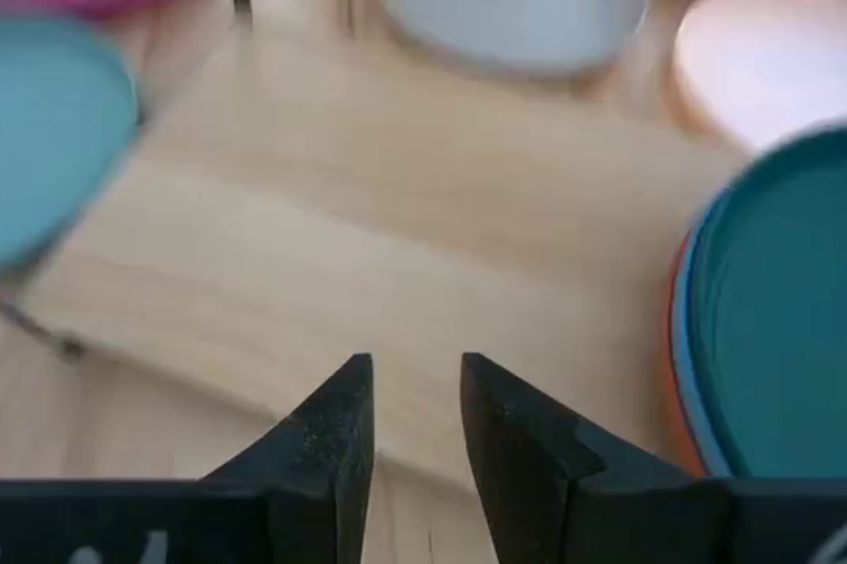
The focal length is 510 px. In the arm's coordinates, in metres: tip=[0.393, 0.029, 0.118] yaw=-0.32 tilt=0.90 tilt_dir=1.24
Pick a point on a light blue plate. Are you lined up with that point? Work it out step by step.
Light blue plate: at (7, 96)
Where the gripper would land if it went straight down: (402, 447)
Error right in the image ≈ -0.224 m
Error up in the image ≈ 0.204 m
Image right, in the arm's axes = (cos(yaw), sin(yaw)) = (cos(-0.32), sin(-0.32)) = (0.949, -0.315)
Image up, in the arm's axes = (-sin(yaw), cos(yaw)) = (0.315, 0.949)
Move = error right · image right + error up · image up = -0.224 · (0.949, -0.315) + 0.204 · (0.315, 0.949) = (-0.148, 0.264) m
Goal = tip + move = (0.393, 0.029) + (-0.148, 0.264) = (0.245, 0.293) m
Length of the move = √((-0.148)² + 0.264²) = 0.303 m
Lined up (within 0.02 m)? 0.303 ≥ 0.02, so no
